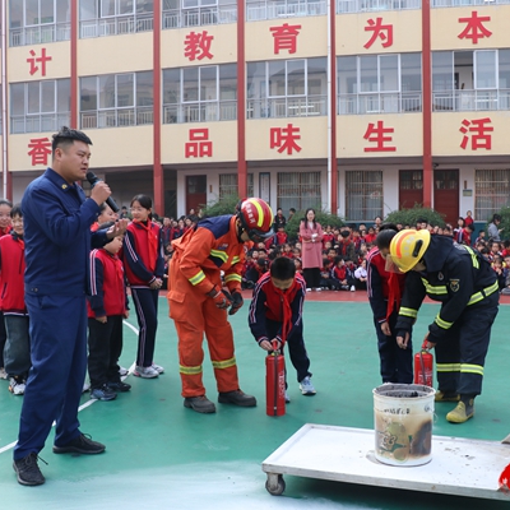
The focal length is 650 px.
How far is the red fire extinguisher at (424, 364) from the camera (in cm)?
549.6
